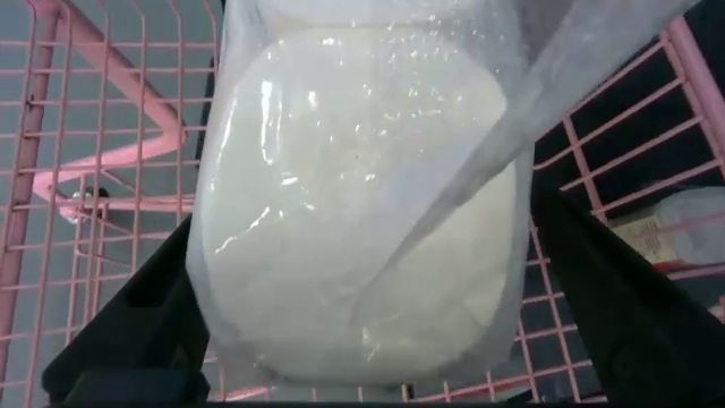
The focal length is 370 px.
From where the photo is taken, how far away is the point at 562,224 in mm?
107

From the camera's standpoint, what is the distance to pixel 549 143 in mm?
397

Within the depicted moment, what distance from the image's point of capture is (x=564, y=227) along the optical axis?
0.346ft

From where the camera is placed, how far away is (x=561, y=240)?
108mm

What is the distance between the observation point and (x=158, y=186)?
779 millimetres

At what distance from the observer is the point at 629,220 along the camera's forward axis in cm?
32.7

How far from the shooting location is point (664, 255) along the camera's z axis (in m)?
0.30

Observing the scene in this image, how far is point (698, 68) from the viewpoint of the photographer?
0.16 metres

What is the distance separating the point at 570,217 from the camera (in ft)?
0.34
